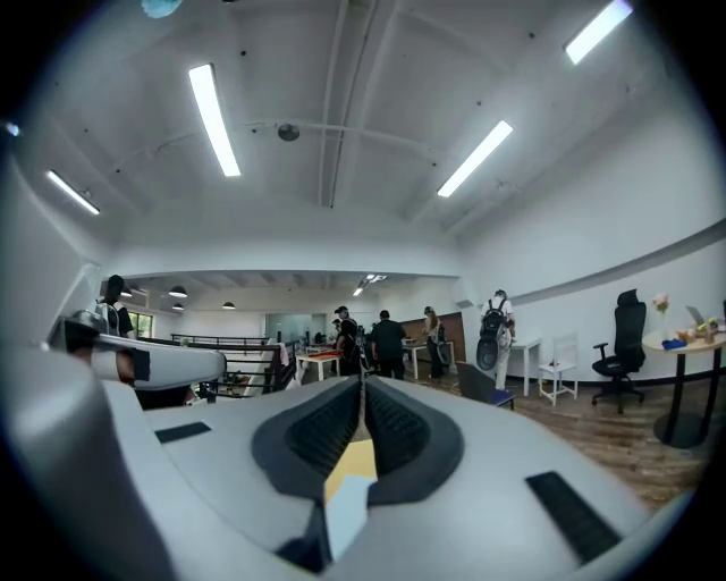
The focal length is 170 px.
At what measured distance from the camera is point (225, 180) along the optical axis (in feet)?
7.17

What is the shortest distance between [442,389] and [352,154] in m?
4.03

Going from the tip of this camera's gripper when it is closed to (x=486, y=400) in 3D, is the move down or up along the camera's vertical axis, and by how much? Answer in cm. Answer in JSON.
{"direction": "down", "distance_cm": 87.9}

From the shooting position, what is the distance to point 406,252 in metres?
3.23

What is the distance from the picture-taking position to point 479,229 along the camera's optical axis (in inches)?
121.05

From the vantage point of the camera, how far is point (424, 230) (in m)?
3.52

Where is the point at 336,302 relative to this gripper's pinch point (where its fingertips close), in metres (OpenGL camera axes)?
(-1.070, -0.326, -5.922)

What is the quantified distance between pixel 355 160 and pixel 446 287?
3663 millimetres

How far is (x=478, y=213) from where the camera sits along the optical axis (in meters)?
2.88

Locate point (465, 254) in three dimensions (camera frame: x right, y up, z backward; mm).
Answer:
(2231, 836, -3497)

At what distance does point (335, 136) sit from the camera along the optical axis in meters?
1.71

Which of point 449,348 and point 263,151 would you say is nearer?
point 263,151

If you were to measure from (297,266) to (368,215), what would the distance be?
5.549 ft

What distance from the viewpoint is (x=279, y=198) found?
275.8cm

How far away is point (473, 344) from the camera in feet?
10.68

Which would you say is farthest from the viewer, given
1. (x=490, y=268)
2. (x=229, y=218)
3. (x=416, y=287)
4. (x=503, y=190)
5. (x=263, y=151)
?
(x=416, y=287)

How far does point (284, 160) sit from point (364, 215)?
5.629 ft

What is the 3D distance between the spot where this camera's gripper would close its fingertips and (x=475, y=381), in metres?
1.67

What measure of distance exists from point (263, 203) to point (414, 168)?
105.90 inches

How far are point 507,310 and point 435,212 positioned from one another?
2392 mm

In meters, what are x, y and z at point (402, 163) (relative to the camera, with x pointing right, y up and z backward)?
(0.552, 1.985, -2.265)

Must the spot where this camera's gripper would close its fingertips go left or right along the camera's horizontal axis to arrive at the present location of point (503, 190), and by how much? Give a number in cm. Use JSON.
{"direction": "right", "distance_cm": 224.7}

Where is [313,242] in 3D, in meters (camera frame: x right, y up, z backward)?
(-0.896, 0.840, -2.767)

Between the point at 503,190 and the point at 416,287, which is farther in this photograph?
the point at 416,287

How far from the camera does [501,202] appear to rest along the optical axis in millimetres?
2484

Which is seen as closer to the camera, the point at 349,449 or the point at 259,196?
the point at 349,449

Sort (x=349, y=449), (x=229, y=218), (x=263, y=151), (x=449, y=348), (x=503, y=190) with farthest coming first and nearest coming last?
(x=449, y=348) → (x=229, y=218) → (x=503, y=190) → (x=263, y=151) → (x=349, y=449)
